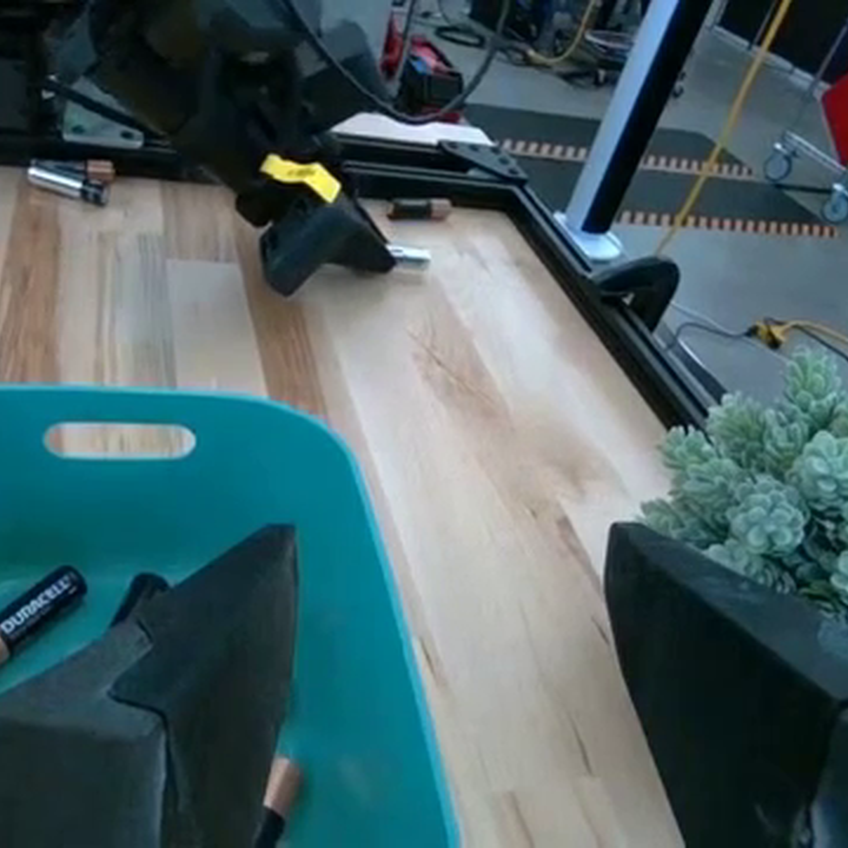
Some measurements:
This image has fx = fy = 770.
**If the arm adds an item to the left end of the row formed by the copper-topped Duracell battery @ (48, 599) and the plant @ (844, 495), which one does it go next to, the plant @ (844, 495) or the copper-topped Duracell battery @ (48, 599)?**
the copper-topped Duracell battery

**Would pushing the copper-topped Duracell battery @ (48, 599) away from the plant @ (844, 495) send it rightward in this image?**
no

